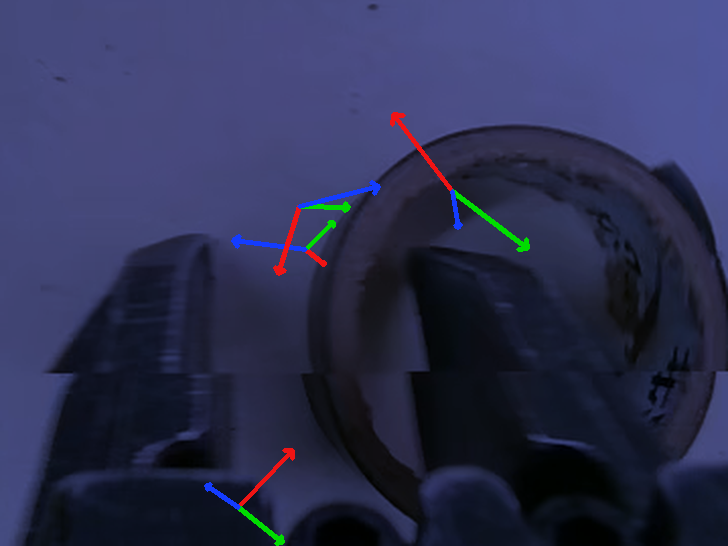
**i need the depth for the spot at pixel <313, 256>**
11.1 centimeters

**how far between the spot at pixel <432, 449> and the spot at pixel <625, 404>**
2.8 centimeters

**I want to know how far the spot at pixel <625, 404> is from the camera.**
7.8 centimeters

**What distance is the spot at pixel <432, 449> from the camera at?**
9.9 centimeters

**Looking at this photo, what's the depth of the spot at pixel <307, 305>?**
11.0 centimeters

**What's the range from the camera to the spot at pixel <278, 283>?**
11.0 centimeters

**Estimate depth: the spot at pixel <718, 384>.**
12.1 centimeters

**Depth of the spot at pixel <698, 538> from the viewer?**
6.1 centimeters

